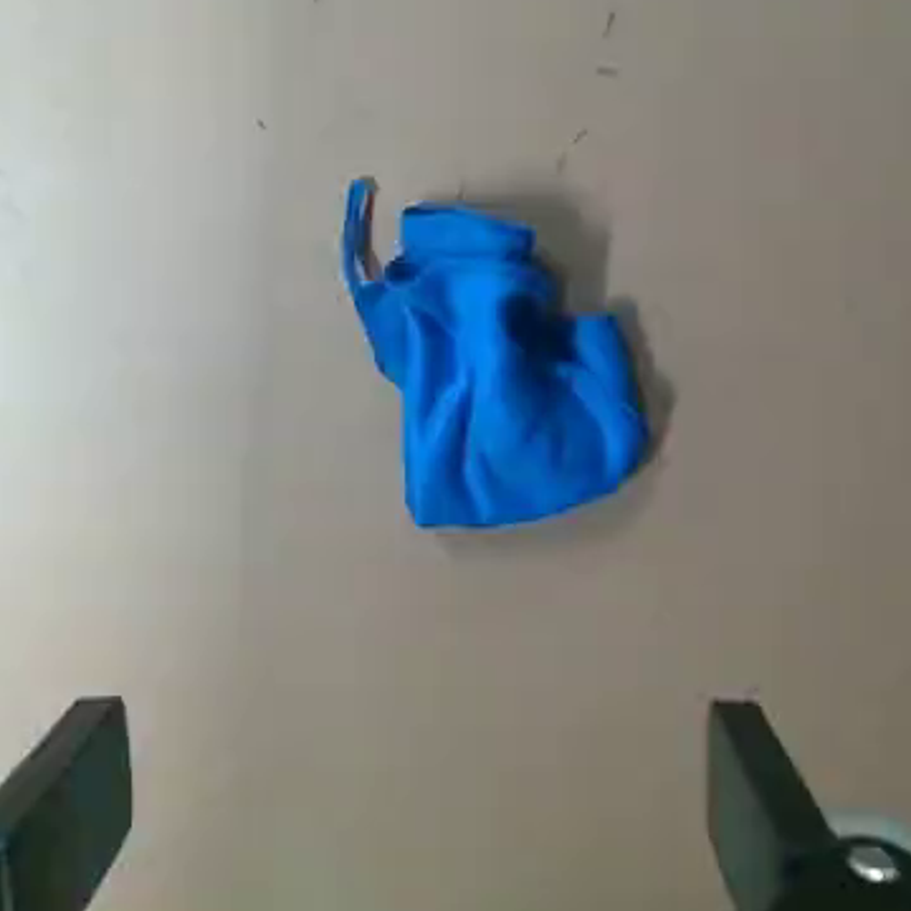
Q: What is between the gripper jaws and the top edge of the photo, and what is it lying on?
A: A blue piece of fabric is lying on a plain beige-grey surface.
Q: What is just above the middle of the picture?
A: A crumpled blue cloth
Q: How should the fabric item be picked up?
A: Pinch a raised fold between the fingers and lift it gently.
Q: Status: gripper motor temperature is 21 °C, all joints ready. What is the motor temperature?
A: 21 °C
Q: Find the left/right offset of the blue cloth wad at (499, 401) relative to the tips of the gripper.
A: Right by 16 millimetres
